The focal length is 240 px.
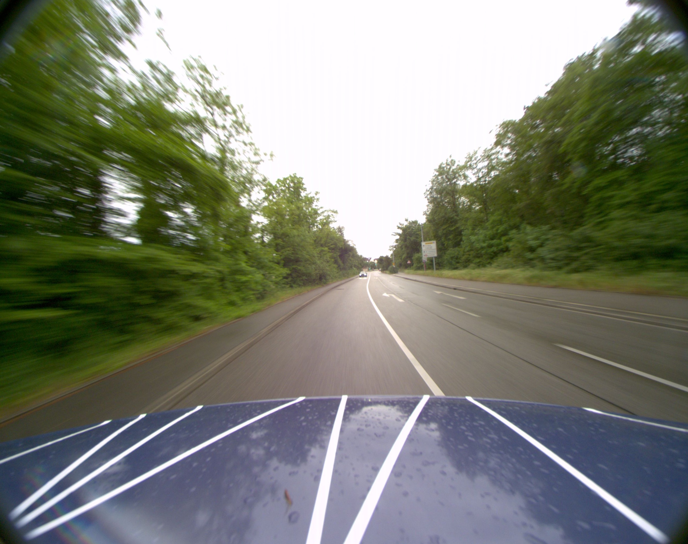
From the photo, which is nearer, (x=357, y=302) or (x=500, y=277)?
(x=357, y=302)

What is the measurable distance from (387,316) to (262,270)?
1012 centimetres

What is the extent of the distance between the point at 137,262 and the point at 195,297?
3.17 meters

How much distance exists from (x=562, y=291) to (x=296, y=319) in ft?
39.6

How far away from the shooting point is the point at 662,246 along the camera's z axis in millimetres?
8786

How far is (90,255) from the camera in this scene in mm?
4431

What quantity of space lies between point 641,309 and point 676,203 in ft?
26.5

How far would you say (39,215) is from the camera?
5.56 m

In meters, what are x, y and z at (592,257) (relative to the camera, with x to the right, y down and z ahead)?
(12.45, -0.87, 12.19)

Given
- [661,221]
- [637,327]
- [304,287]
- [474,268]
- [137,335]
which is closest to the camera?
[137,335]

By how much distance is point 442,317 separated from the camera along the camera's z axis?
824 cm

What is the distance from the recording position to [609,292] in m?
9.36

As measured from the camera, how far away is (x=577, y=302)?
28.4 ft

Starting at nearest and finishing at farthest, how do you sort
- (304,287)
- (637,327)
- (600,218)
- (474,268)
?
(637,327), (600,218), (304,287), (474,268)

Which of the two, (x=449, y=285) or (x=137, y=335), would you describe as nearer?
(x=137, y=335)

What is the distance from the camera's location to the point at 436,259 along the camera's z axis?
39.7 m

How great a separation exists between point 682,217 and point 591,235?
3021 millimetres

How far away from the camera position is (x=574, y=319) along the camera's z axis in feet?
22.3

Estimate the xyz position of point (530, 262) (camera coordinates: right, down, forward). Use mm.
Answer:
(13349, -884, 17441)

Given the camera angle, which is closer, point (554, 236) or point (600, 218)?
point (600, 218)

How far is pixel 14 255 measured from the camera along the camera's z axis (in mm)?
3525

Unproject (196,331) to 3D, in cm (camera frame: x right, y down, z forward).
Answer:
(-408, 155, 662)

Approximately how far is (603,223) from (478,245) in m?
13.4
